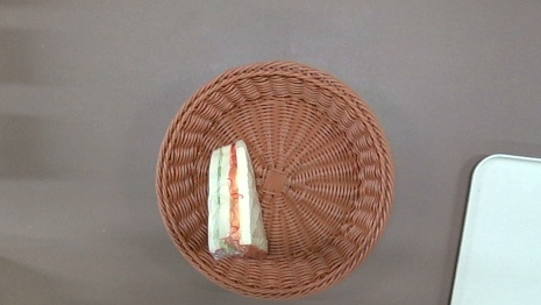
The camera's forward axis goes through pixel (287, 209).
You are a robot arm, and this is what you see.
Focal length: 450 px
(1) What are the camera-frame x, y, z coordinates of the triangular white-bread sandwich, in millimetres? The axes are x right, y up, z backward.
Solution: -57, -9, -504
